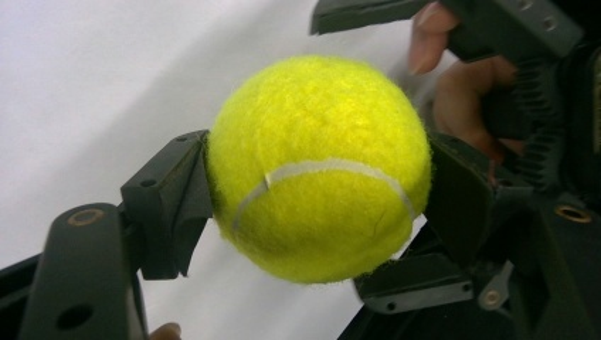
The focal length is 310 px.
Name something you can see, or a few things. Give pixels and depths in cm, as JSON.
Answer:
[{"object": "tennis ball", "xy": [319, 166], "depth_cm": 6.9}]

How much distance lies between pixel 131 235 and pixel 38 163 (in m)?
0.12

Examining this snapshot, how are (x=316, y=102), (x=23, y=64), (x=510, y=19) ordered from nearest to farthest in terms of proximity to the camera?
(x=316, y=102)
(x=510, y=19)
(x=23, y=64)

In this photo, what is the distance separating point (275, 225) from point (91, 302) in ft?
0.12

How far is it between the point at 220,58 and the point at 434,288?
5.88 inches

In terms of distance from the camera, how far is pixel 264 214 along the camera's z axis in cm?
7.3

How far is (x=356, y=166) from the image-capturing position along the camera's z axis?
7.0cm

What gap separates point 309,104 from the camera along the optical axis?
0.235 feet

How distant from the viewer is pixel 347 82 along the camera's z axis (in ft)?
0.25

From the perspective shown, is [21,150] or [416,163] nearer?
[416,163]

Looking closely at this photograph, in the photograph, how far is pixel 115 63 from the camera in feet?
0.49

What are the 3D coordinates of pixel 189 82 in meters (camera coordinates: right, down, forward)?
(-0.059, -0.046, 0.162)

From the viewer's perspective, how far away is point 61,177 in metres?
0.15

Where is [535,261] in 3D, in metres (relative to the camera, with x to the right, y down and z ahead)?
(0.049, 0.019, 0.063)

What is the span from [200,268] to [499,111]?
0.583 feet

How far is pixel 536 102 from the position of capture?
11.1 centimetres

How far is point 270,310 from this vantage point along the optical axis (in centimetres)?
19.3
